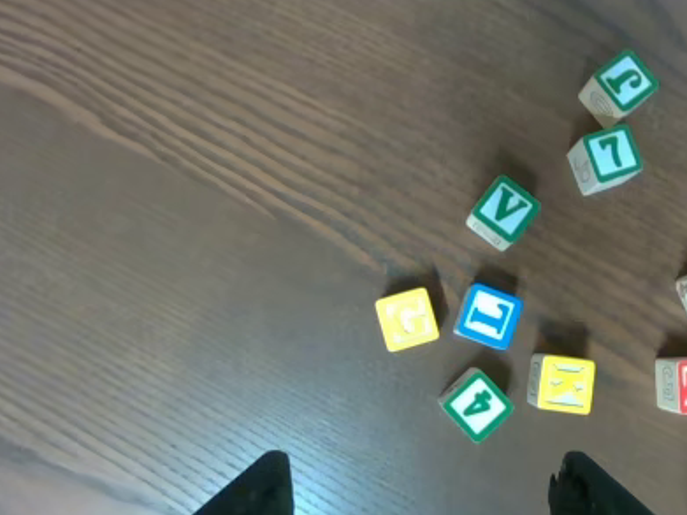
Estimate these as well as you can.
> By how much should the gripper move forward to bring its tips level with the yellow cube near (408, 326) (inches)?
8.2 in
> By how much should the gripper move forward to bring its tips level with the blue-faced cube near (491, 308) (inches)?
8.4 in
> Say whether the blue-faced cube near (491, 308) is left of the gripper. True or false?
false
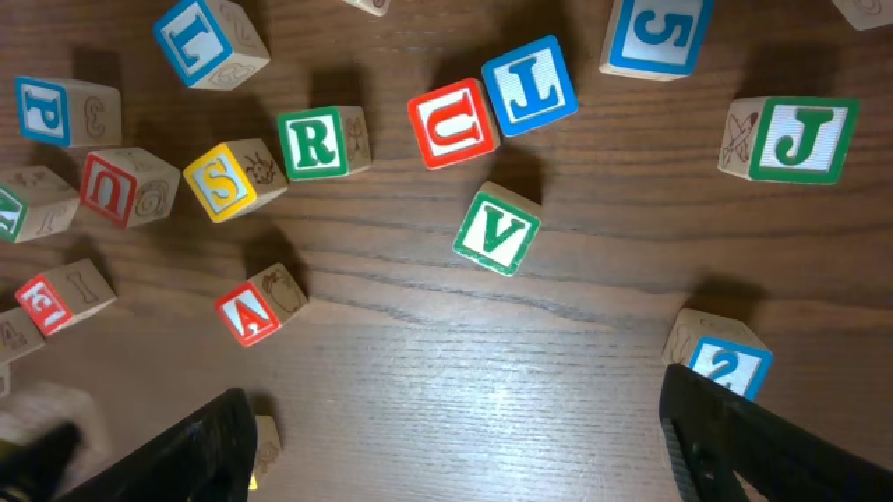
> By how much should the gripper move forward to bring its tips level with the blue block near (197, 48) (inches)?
5.6 in
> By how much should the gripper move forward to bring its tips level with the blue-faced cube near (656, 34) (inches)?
4.2 in
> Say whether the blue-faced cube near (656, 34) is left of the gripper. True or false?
false
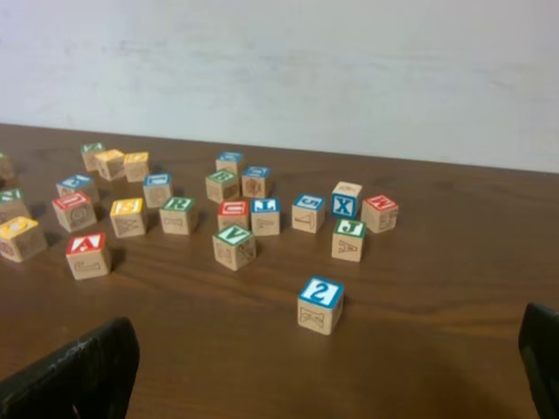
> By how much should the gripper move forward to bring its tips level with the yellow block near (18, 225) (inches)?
9.9 in
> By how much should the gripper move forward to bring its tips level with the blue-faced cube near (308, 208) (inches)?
11.9 in
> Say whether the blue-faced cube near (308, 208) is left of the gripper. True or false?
true
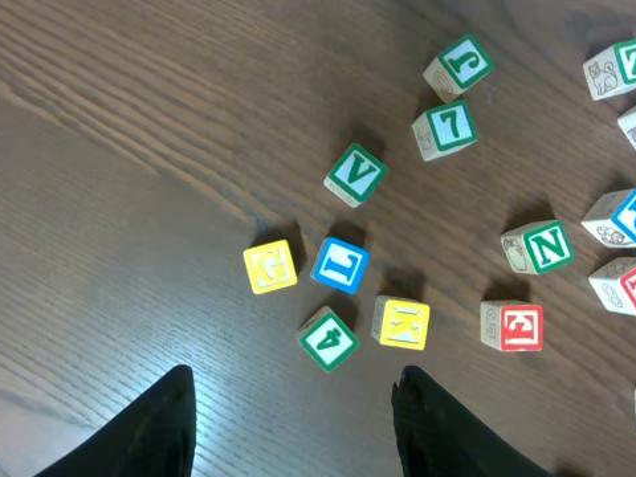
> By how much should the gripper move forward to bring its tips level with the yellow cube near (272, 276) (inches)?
6.8 in
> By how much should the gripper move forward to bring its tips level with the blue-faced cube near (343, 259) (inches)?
7.0 in
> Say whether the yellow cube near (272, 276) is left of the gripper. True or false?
true
